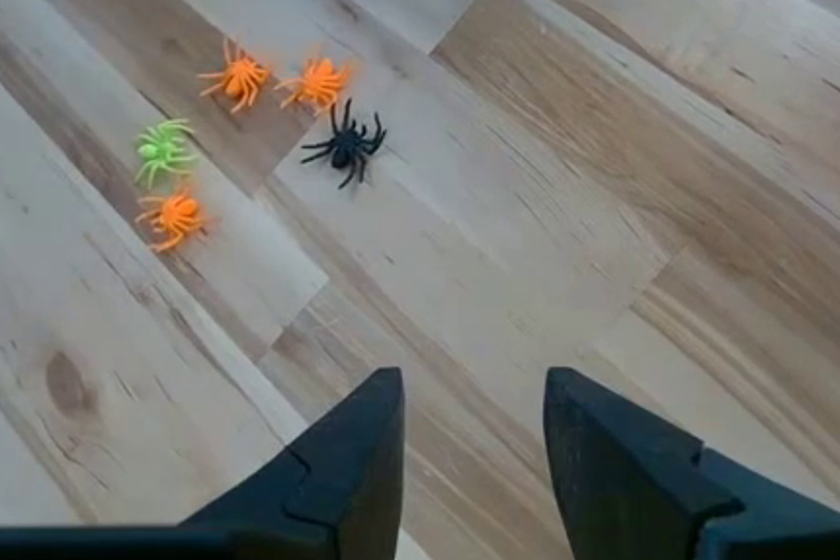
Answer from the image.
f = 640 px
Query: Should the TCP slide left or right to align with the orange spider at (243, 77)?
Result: Left for the orange spider at (243, 77).
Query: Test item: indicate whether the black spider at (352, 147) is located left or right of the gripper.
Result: Going by the photo, left.
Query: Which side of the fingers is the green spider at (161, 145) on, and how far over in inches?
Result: About 4.9 in to the left, I think.
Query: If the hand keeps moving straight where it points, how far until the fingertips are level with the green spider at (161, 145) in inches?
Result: Looks like 7.1 in.
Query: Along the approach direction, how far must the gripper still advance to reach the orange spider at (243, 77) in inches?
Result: 7.2 in ahead.
